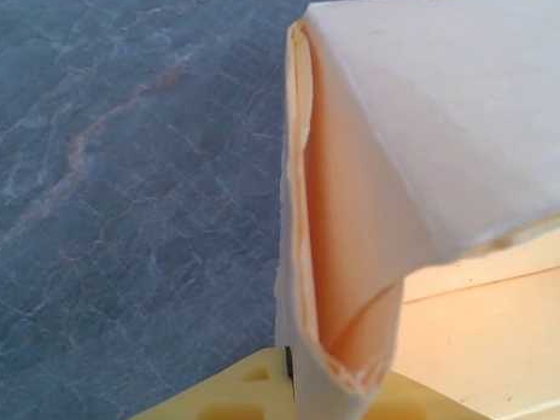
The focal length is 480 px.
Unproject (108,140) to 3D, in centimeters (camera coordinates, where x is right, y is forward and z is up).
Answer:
(-8.3, 23.4, 3.4)

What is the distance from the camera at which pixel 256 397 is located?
0.238ft

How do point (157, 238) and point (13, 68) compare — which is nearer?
point (157, 238)

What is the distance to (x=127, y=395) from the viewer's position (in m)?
0.189

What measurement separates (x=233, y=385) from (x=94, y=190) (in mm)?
169

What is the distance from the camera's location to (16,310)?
19.6 cm

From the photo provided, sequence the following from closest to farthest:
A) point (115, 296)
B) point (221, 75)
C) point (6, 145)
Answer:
1. point (115, 296)
2. point (6, 145)
3. point (221, 75)

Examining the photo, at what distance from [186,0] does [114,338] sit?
19.5 centimetres

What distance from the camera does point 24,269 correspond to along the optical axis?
0.666 ft

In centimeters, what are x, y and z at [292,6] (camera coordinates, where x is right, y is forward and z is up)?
(0.8, 29.2, 12.7)

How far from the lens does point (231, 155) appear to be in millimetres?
241

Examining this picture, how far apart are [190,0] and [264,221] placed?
0.146 meters

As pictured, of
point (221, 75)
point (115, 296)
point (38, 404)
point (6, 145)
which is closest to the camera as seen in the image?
point (38, 404)

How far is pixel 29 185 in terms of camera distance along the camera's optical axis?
8.60 inches

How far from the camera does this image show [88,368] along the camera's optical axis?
0.627 feet

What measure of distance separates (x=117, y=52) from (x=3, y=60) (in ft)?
0.180

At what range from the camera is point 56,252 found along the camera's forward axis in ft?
0.682

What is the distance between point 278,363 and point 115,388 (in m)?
0.131

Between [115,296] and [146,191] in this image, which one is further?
[146,191]

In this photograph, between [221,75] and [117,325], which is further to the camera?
[221,75]

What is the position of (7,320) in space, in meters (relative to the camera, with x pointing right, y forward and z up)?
(-0.108, 0.194, -0.044)

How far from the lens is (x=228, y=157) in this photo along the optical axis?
0.790 feet

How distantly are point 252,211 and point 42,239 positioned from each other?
92mm
